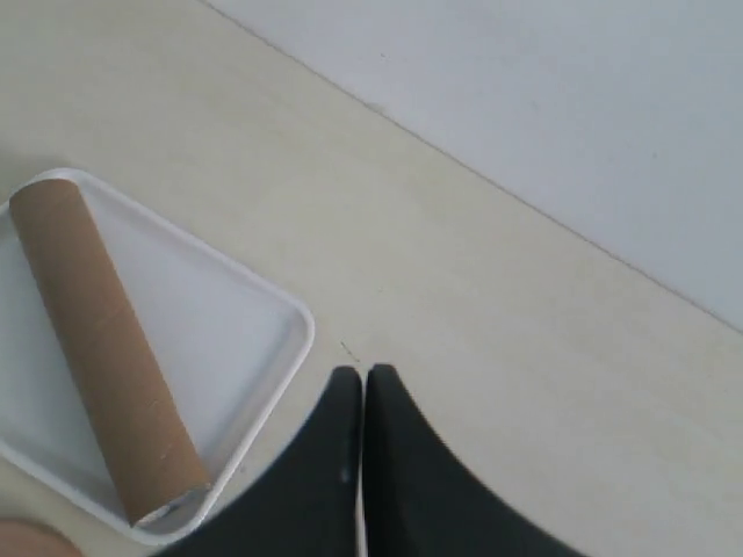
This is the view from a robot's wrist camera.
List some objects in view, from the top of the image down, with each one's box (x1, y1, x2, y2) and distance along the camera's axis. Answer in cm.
- white plastic tray: [0, 168, 315, 545]; 44.4 cm
- brown cardboard tube: [10, 180, 209, 525]; 35.1 cm

